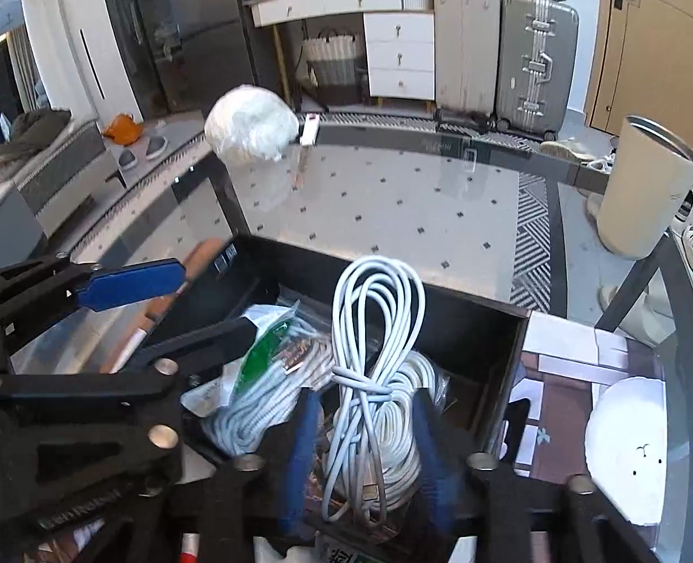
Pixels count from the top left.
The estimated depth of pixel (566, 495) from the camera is 0.054 metres.
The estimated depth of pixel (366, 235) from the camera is 0.311 metres.
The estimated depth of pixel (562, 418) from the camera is 0.167 metres.
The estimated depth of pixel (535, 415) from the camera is 0.172 metres.
